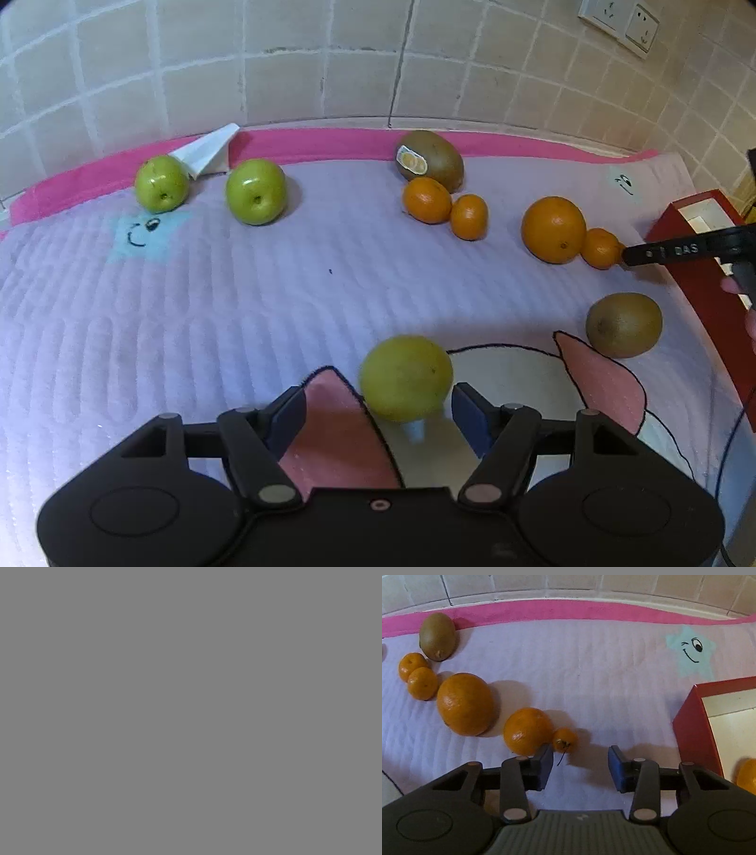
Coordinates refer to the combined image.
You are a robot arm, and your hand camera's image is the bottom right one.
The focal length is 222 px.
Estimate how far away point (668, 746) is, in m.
0.19
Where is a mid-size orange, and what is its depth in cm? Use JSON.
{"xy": [527, 731], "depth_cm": 16.8}
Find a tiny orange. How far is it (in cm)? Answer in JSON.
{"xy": [565, 738], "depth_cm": 17.4}
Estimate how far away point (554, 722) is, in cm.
20.2
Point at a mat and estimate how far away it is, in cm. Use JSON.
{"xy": [610, 670], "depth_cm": 23.4}
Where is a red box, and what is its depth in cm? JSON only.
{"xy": [693, 723], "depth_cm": 15.7}
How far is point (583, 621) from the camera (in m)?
0.26
